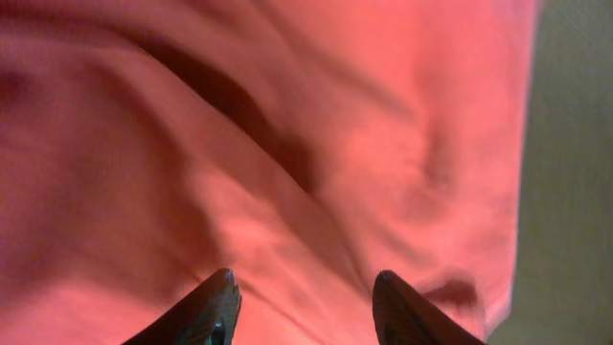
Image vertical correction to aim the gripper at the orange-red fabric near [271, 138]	Up
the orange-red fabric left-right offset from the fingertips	Left 12 mm
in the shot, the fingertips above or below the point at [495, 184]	Below
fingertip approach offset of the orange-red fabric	40 mm
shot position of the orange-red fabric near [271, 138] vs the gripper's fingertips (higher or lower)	Higher
